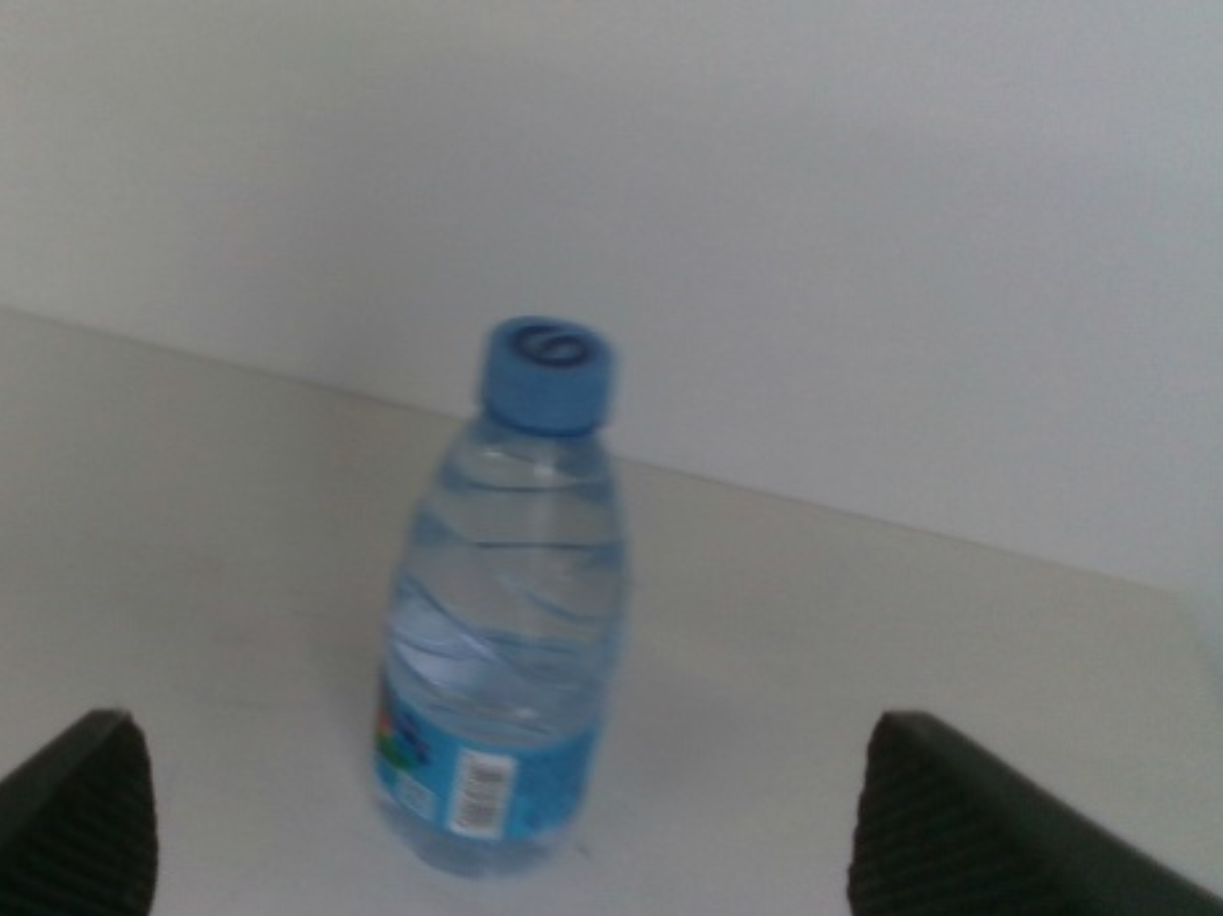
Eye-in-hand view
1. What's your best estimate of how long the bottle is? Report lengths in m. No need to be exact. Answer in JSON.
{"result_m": 0.14}
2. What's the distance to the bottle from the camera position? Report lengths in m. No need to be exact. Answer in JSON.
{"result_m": 0.30}
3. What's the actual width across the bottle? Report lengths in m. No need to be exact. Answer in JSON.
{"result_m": 0.06}
